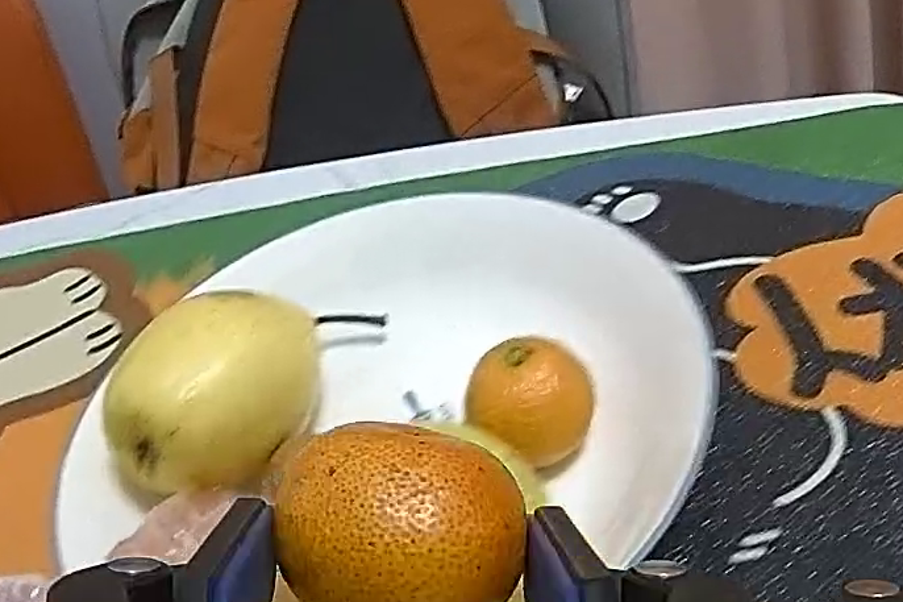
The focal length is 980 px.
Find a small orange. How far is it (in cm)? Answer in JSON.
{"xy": [533, 395], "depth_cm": 27.8}
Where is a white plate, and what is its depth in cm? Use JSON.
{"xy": [467, 270], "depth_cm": 35.3}
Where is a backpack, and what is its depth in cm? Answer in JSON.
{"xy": [365, 21], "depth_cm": 69.4}
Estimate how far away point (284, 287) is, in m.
0.366
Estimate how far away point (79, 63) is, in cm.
111.2
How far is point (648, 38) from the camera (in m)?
1.523
